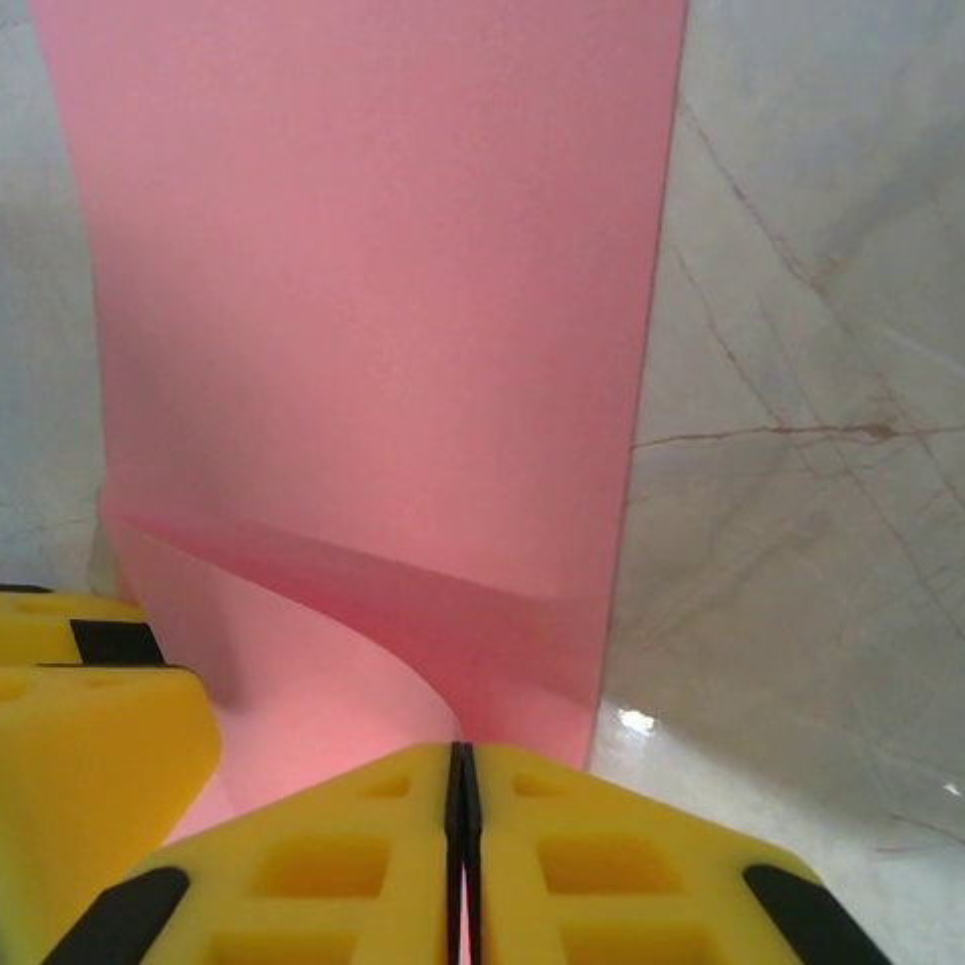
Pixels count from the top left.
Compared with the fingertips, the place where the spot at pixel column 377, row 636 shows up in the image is higher.
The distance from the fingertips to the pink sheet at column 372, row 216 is 72 millimeters.
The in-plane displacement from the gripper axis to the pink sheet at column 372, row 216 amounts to 12 millimeters left and 58 millimeters up.
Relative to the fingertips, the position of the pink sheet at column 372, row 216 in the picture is higher.
